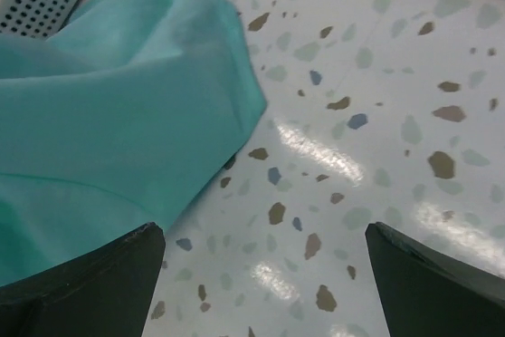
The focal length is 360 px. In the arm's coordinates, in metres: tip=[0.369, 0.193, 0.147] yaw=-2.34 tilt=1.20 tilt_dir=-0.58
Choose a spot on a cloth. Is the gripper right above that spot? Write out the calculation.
Cloth: at (103, 122)
Where the gripper would land: (344, 254)
Gap right in the picture ≈ -0.141 m
Gap up in the picture ≈ 0.090 m
Picture right, in the arm's axes = (cos(yaw), sin(yaw)) = (cos(-2.34), sin(-2.34)) = (-0.696, -0.718)
Picture up, in the arm's axes = (-sin(yaw), cos(yaw)) = (0.718, -0.696)
Move = gap right × picture right + gap up × picture up = -0.141 × (-0.696, -0.718) + 0.090 × (0.718, -0.696) = (0.163, 0.039) m
New position = tip + move = (0.369, 0.193) + (0.163, 0.039) = (0.532, 0.232) m
Distance to move = √(0.163² + 0.039²) = 0.168 m
Lined up (within 0.02 m)? 0.168 ≥ 0.02, so no
